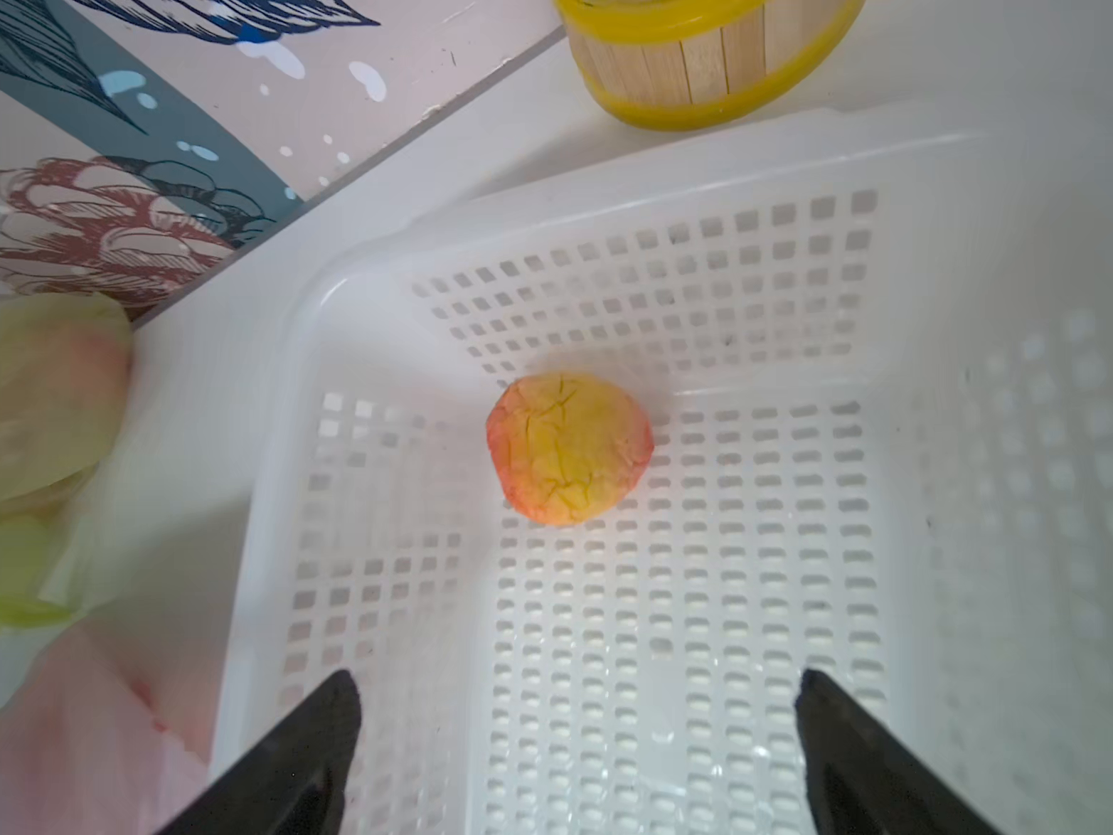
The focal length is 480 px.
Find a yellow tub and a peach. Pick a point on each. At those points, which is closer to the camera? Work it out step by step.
Yellow tub: pixel (700, 67), depth: about 22.1 cm
Peach: pixel (567, 447), depth: about 18.3 cm
Compare the depths: 18.3 < 22.1
Closer to the camera: peach
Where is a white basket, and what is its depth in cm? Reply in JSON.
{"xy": [309, 320], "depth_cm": 19.4}
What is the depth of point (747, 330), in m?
0.192
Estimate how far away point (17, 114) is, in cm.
32.4
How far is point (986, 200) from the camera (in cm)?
12.5
